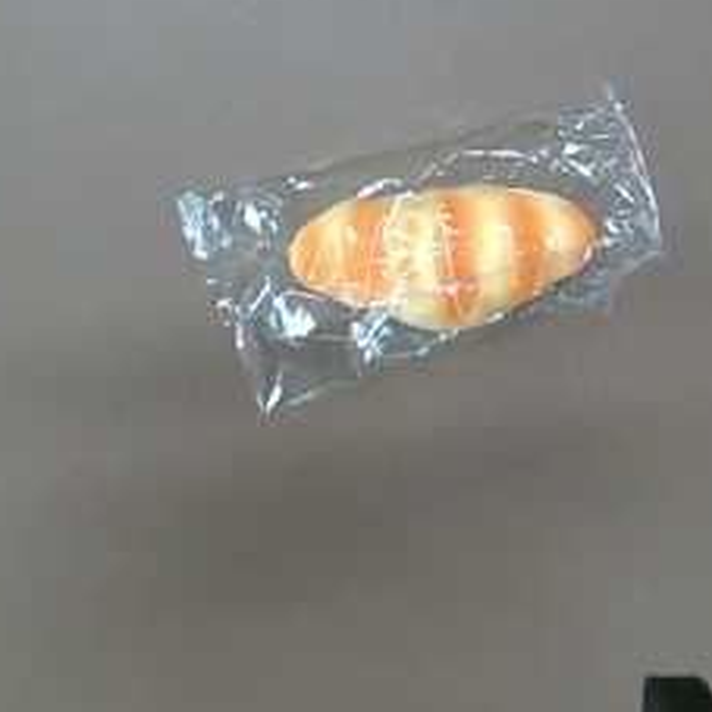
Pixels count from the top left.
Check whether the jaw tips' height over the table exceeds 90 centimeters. no
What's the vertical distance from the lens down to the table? 52.4 centimeters
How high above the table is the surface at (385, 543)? 0.0 centimeters
